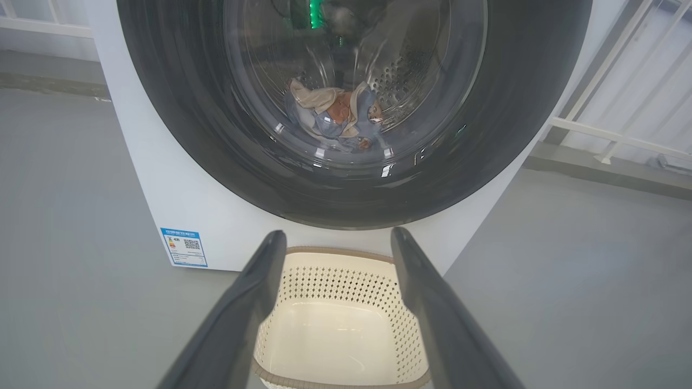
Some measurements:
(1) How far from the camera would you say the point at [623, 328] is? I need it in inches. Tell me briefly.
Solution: In camera coordinates, the point at [623, 328] has a depth of 22.9 inches.
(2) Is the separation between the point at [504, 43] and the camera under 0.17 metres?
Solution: no
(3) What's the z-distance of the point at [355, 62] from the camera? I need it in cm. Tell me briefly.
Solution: The point at [355, 62] lies at roughly 38.0 centimetres from the camera.
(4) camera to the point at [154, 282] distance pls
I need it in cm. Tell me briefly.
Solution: The point at [154, 282] is at a depth of 49.7 centimetres.
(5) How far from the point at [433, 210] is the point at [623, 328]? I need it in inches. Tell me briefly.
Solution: The distance of the point at [623, 328] from the point at [433, 210] is about 25.3 inches.
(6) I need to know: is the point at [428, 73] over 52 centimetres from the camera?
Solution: no
